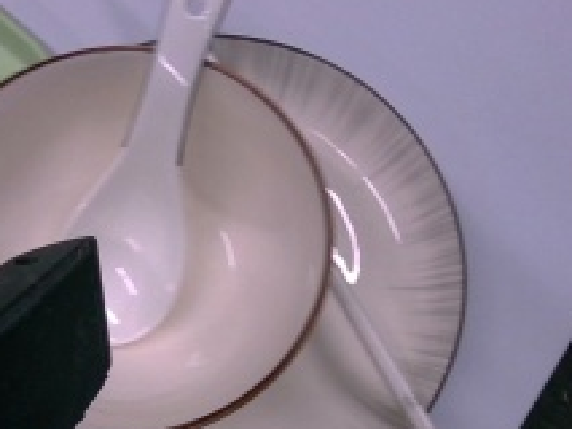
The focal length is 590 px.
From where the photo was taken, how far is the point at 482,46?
293 mm

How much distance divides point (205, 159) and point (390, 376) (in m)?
0.108

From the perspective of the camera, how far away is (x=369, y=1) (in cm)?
29.1

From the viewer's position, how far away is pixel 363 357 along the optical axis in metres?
0.232

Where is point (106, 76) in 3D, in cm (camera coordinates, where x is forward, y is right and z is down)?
(18.5, -5.5, -4.2)

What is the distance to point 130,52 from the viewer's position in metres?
0.180

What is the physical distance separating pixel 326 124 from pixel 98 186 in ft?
0.313

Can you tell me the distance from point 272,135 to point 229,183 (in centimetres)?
3.6

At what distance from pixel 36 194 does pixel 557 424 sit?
2.905 ft

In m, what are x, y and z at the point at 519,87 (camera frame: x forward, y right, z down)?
(0.291, 0.120, -0.066)

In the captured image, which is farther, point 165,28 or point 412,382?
point 412,382

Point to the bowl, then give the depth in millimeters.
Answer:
[41, 143], 191 millimeters

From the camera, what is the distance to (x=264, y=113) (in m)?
0.186

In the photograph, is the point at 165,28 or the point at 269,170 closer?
the point at 165,28

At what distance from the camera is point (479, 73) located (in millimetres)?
289

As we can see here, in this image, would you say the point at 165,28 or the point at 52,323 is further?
the point at 165,28

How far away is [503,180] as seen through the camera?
0.898 ft

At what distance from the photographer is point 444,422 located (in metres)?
0.238
